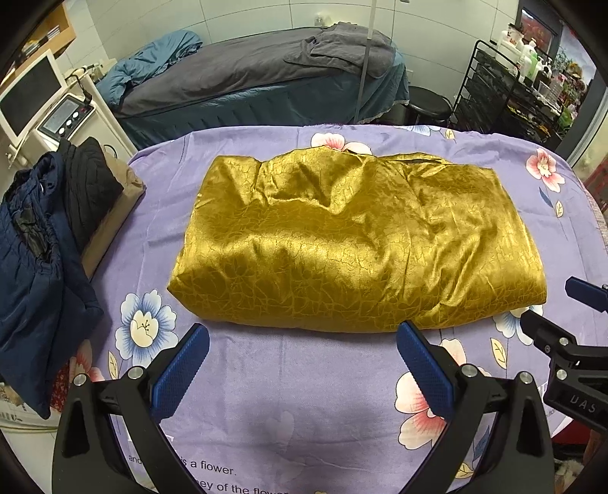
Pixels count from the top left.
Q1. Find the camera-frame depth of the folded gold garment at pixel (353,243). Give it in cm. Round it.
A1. 24 cm

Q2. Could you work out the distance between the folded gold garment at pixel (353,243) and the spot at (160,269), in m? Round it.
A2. 0.31 m

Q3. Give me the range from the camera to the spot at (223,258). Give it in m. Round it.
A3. 0.23 m

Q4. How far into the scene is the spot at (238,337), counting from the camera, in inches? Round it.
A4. 11 in

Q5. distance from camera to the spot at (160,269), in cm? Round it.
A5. 34 cm

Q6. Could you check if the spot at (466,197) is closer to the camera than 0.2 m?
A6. no

